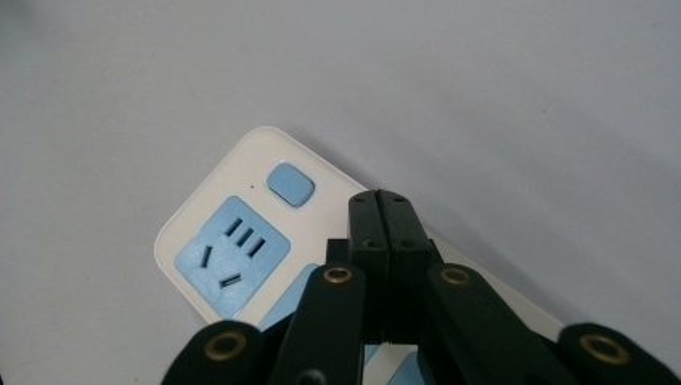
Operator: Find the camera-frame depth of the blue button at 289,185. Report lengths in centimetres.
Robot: About 12.9 cm from the camera.
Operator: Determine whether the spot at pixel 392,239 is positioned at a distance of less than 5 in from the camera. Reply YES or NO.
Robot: YES
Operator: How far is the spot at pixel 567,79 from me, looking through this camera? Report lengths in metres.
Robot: Estimated at 0.153 m.
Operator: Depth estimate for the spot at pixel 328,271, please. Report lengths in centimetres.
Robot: Its depth is about 7.1 cm.
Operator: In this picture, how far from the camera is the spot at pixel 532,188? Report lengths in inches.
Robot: Depth: 5.5 in.
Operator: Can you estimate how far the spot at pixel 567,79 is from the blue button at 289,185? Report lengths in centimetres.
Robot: Straight line: 13.1 cm.
